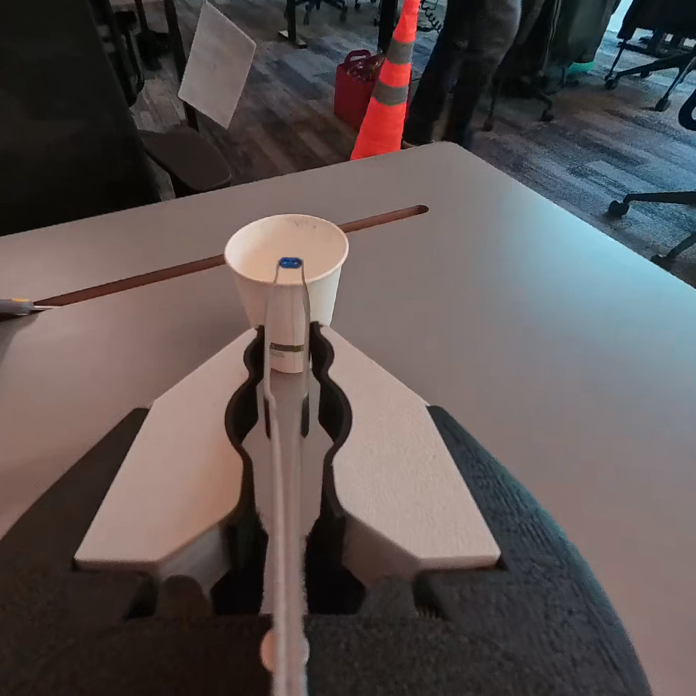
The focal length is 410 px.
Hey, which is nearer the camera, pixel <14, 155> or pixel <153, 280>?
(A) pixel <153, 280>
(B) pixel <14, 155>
(A)
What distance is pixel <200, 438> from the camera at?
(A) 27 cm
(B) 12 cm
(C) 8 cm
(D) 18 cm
(C)
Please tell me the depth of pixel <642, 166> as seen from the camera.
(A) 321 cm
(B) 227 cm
(B)
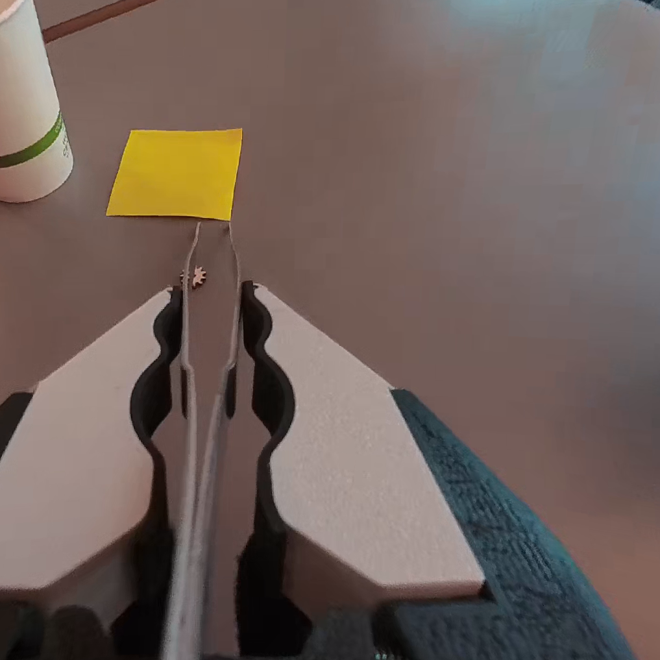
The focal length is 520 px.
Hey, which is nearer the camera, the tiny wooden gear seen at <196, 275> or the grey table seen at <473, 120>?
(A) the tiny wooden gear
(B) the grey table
(A)
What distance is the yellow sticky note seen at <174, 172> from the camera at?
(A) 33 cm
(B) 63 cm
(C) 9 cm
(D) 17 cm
(A)
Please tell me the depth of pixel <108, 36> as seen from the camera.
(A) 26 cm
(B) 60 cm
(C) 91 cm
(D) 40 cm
(D)
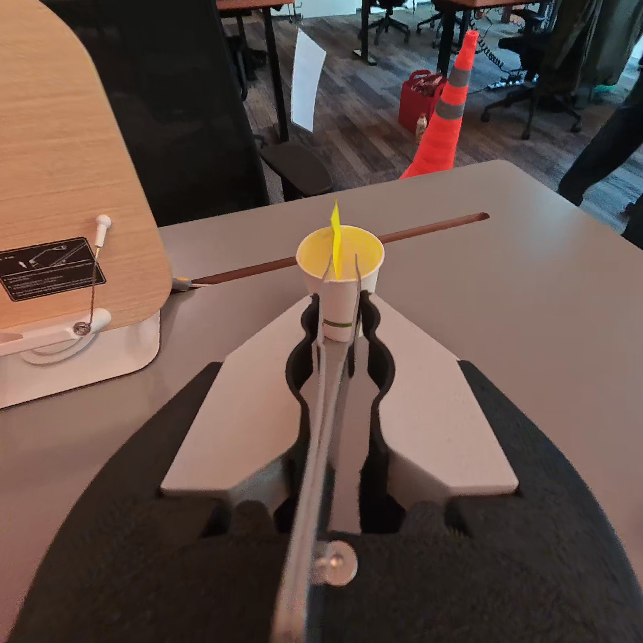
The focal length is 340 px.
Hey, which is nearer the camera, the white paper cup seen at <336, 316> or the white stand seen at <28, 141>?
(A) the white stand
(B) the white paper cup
(B)
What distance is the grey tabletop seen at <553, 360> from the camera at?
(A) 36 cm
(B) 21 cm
(A)
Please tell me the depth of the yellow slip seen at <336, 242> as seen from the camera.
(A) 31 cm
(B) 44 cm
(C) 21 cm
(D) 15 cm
(A)
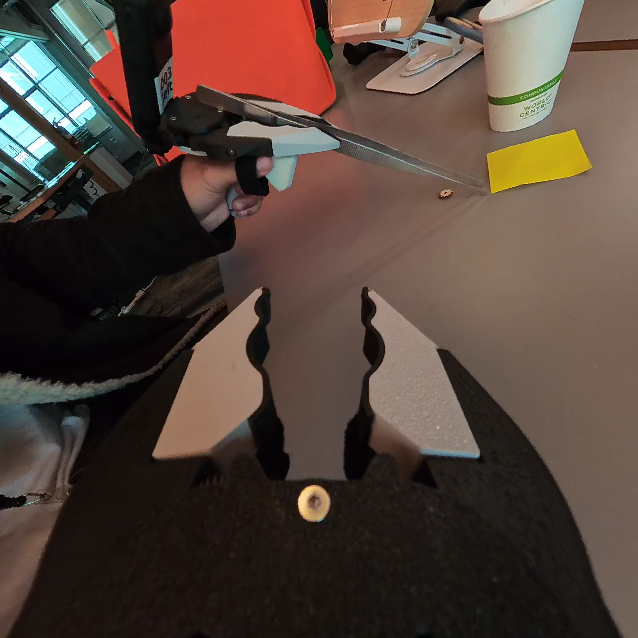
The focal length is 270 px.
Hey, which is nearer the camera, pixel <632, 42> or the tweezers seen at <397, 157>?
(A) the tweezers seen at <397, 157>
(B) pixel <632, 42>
(A)
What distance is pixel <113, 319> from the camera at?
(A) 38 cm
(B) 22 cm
(A)
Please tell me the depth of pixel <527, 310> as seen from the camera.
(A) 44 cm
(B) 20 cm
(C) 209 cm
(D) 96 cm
(B)
